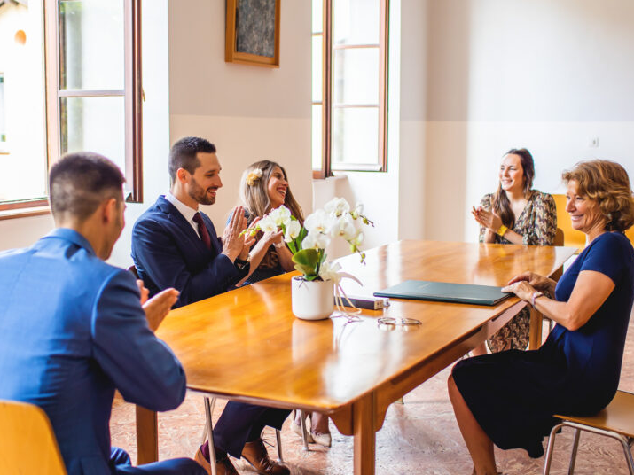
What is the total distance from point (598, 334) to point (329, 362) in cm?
97

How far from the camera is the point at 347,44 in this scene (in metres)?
6.70

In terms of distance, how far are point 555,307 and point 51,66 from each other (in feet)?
9.21

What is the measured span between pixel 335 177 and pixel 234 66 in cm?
219

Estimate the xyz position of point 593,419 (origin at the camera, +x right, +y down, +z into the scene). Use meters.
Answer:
(0.84, 0.55, 2.43)

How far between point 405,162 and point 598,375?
4518 mm

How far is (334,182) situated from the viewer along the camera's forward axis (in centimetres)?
665

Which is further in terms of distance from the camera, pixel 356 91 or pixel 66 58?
pixel 356 91

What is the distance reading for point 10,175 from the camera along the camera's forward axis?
445 cm

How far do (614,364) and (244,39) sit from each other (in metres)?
2.94

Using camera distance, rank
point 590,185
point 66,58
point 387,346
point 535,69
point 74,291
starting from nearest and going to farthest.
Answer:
point 74,291
point 387,346
point 590,185
point 66,58
point 535,69

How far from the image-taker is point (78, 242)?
5.12 ft

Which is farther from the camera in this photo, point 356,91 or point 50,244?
point 356,91

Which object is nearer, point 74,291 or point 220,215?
point 74,291

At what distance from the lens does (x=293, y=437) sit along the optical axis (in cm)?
342

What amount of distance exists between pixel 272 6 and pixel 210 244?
7.36 feet

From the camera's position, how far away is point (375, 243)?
689cm

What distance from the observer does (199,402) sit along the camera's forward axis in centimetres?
376

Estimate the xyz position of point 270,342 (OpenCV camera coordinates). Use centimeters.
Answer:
(-13, 29, 222)

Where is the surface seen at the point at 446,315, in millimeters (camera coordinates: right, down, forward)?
(414, 251, 2554)

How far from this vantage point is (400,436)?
344cm

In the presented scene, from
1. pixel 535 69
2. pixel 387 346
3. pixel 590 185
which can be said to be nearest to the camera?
pixel 387 346

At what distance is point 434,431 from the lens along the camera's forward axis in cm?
350
